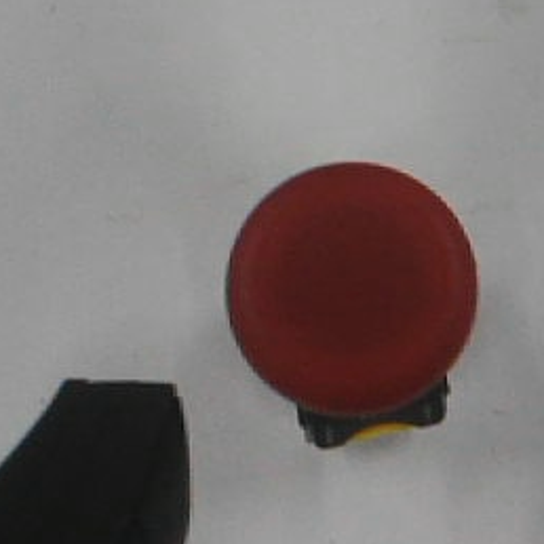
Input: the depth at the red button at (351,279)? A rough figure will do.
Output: 16 centimeters
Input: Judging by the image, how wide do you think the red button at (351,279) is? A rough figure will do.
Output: 4 centimeters
